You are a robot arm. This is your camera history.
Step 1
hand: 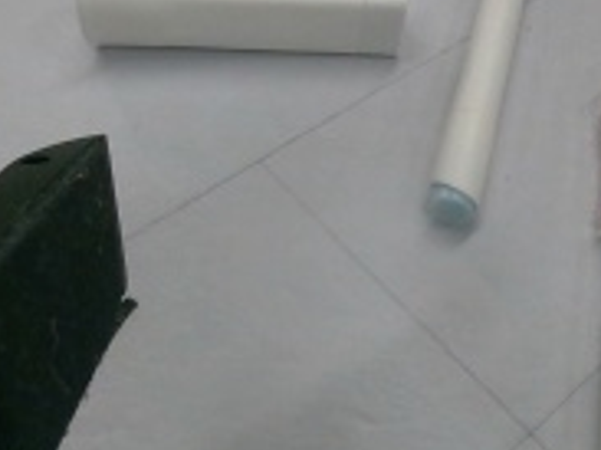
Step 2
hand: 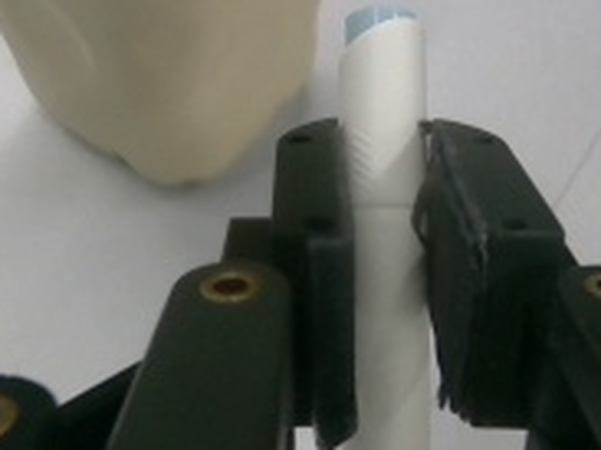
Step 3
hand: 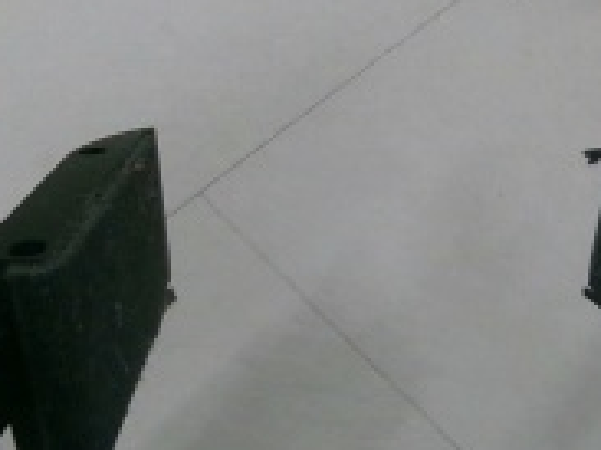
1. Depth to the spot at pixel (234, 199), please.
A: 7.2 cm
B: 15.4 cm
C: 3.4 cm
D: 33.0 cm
B
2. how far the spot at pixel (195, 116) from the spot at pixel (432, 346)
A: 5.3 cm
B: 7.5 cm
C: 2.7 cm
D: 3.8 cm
B
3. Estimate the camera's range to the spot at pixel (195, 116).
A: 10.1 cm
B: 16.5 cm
B
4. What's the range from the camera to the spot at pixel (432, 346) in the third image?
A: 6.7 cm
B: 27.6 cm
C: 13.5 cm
C
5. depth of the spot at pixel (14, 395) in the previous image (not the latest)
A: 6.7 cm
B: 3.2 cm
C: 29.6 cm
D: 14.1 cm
A
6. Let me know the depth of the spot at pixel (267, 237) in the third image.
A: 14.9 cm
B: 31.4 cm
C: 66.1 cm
A
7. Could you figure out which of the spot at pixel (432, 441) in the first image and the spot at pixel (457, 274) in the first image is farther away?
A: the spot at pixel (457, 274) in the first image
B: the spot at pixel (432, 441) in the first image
A
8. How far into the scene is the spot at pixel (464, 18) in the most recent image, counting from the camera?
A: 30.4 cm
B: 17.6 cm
B
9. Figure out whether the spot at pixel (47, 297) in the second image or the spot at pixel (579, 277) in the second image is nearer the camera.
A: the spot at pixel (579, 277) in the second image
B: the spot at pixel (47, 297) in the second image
A
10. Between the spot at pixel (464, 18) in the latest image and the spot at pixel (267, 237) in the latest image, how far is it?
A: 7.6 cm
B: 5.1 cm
A
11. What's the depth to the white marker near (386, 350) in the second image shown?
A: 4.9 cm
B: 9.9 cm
B
